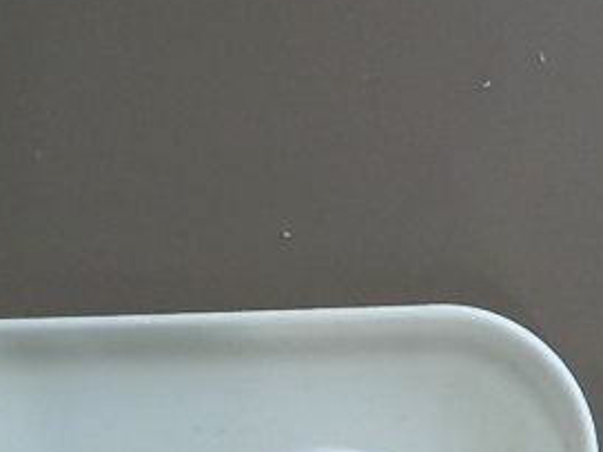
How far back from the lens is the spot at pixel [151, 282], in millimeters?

262 millimeters.

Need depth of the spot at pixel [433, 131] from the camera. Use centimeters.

25.1 centimeters.

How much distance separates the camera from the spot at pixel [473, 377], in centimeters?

24.5 centimeters.

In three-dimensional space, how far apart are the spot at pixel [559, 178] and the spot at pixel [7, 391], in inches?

5.8 inches.

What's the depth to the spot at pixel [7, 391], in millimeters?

266 millimeters.

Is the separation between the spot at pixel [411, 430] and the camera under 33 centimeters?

Yes.

